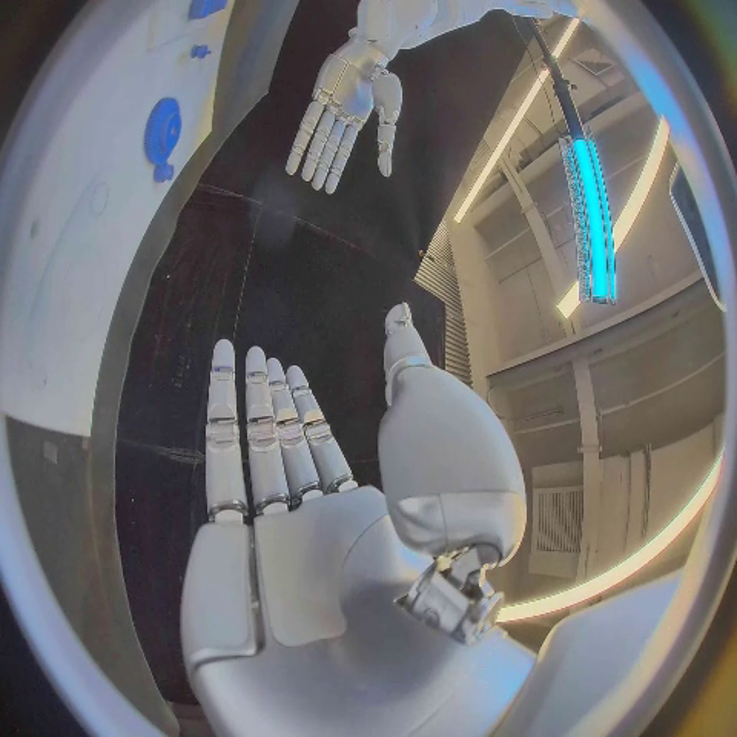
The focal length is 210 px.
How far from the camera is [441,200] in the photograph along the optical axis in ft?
2.768
